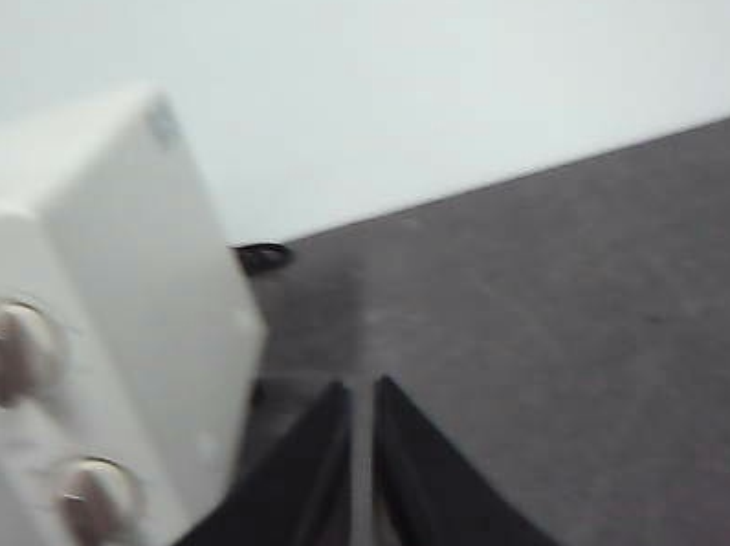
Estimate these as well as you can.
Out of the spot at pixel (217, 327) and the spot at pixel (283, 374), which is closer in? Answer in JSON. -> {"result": "spot at pixel (217, 327)"}
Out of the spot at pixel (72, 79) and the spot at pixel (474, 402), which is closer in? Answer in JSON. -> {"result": "spot at pixel (474, 402)"}
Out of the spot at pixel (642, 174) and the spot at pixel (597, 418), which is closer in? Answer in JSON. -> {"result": "spot at pixel (597, 418)"}
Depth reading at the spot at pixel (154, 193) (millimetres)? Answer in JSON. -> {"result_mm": 417}
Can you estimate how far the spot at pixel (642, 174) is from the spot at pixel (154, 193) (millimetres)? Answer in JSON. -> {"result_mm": 413}
